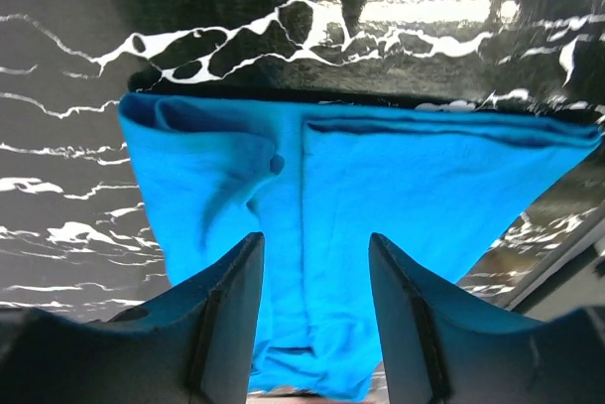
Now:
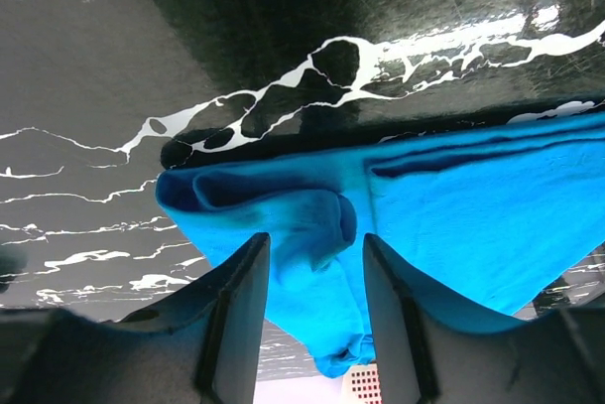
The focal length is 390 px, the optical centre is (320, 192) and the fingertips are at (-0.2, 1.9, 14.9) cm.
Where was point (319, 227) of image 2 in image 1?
[253, 176]
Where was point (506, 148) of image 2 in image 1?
[411, 127]
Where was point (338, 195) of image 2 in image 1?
[275, 145]
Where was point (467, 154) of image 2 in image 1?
[382, 126]
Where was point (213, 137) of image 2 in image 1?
[183, 67]
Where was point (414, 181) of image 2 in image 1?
[339, 141]
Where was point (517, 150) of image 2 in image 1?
[419, 130]
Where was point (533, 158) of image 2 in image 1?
[430, 141]
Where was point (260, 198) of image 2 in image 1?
[210, 131]
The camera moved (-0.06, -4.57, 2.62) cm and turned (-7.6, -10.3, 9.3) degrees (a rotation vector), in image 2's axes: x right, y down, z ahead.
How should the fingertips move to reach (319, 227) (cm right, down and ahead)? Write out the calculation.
In image 1: (253, 176)
Lens distortion: small
With the camera's turn undone = (253, 176) rotated by (7.6, 10.3, -9.3) degrees = (317, 130)
Shift in y = 130 - 227 = -97 px
Pixels from centre = 130 - 192 = -62 px
Depth = (focal length * move down - pixels from centre * move ahead) / shift = (390 * (-4.57) - (-62) * 2.62) / (-97) = (-1782.3 - (-162.44)) / (-97) = -1619.86 / (-97) = 16.7 cm
Right of the camera = (x - centre x) * depth / focal length = (319 - 320) * 16.7 / 390 = 0.0 cm
Down from the camera = (y - centre y) * depth / focal length = (227 - 192) * 16.7 / 390 = 1.5 cm
From the fingertips = (right, down, depth) - fingertips = (0.0, 1.5, 16.7) - (-0.2, 1.9, 14.9) = (0.2, -0.4, 1.8) cm
Would the fingertips close on that exact spot? maybe
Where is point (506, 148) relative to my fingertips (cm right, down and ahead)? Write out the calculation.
In image 1: (411, 127)
Lens distortion: small
With the camera's turn undone = (411, 127) rotated by (7.6, 10.3, -9.3) degrees = (476, 45)
Shift in y = 45 - 148 = -103 px
Pixels from centre = 45 - 192 = -147 px
Depth = (focal length * move down - pixels from centre * move ahead) / shift = (390 * (-4.57) - (-147) * 2.62) / (-103) = (-1782.3 - (-385.14)) / (-103) = -1397.16 / (-103) = 13.6 cm
Right of the camera = (x - centre x) * depth / focal length = (506 - 320) * 13.6 / 390 = 6.5 cm
Down from the camera = (y - centre y) * depth / focal length = (148 - 192) * 13.6 / 390 = -1.5 cm
From the fingertips = (right, down, depth) - fingertips = (6.5, -1.5, 13.6) - (-0.2, 1.9, 14.9) = (6.7, -3.4, -1.3) cm
Would the fingertips close on that exact spot? no
